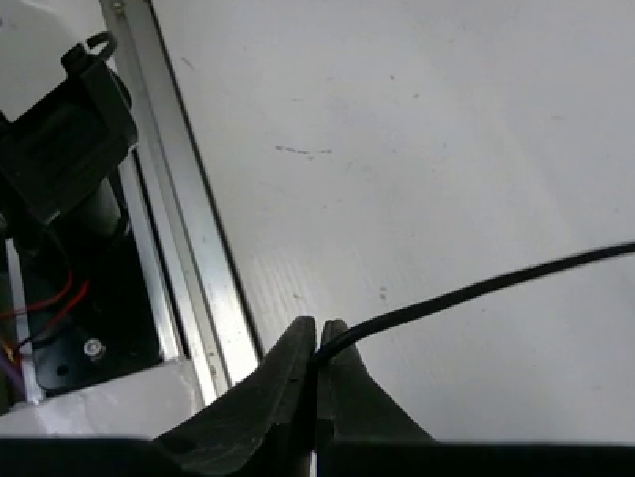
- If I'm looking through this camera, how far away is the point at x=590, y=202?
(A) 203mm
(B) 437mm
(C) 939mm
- (B) 437mm
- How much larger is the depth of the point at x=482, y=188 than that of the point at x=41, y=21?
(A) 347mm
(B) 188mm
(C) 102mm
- (B) 188mm
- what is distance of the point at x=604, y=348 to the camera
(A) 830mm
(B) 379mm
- (B) 379mm
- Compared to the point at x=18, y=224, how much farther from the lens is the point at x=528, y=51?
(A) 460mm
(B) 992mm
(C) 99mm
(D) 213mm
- (D) 213mm
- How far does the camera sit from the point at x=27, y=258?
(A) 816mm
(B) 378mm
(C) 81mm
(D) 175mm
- (B) 378mm
